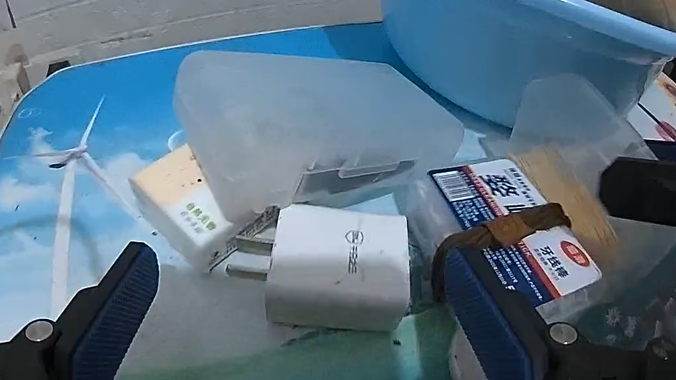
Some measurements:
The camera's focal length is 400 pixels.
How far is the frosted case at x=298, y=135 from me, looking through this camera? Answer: 12.3 cm
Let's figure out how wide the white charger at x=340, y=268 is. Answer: 4.4 cm
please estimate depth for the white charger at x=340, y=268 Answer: 12.0 cm
